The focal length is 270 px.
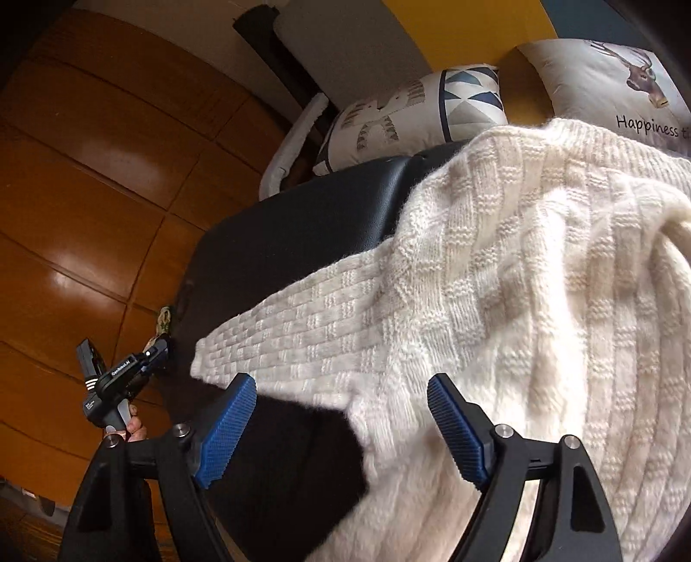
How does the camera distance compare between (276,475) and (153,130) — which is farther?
(153,130)

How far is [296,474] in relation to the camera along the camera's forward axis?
21.1 centimetres

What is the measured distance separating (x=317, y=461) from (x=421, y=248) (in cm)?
19.6

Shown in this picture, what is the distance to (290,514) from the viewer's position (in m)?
0.20

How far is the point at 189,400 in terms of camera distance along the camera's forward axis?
444 millimetres

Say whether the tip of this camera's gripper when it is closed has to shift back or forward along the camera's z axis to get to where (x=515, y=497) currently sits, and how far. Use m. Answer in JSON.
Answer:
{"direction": "back", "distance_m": 0.087}

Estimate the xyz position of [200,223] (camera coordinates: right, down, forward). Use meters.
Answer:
(-0.573, -0.315, 0.951)

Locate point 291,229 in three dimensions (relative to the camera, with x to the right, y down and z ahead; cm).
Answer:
(-7.3, -10.6, 38.1)

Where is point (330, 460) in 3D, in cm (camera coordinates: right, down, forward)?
(-0.8, 13.3, 19.3)

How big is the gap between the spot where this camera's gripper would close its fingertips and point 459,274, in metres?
0.10

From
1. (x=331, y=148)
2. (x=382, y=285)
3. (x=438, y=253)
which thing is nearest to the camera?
(x=438, y=253)

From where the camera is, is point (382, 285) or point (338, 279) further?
point (338, 279)

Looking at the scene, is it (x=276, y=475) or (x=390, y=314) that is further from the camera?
(x=276, y=475)

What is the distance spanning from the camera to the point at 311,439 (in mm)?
217

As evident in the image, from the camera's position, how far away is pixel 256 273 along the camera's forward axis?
40.8 centimetres

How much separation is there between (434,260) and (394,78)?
0.69 metres

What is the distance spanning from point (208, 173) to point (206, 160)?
62 millimetres

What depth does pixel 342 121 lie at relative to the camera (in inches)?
22.79

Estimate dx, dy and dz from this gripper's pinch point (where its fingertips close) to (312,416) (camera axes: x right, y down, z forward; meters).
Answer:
(-0.027, 0.069, 0.097)

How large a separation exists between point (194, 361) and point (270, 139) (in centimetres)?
118.1

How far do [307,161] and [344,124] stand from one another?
0.524 feet

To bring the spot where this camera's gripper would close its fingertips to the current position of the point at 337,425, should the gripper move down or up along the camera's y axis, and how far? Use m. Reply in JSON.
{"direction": "down", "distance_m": 0.067}

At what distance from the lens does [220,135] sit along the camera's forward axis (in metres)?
0.96

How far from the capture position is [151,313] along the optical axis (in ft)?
2.67

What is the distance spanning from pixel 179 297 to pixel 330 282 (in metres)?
0.69

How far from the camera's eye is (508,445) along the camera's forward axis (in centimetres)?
6.2

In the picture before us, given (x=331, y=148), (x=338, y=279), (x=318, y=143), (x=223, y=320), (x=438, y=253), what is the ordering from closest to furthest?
(x=438, y=253), (x=338, y=279), (x=223, y=320), (x=331, y=148), (x=318, y=143)
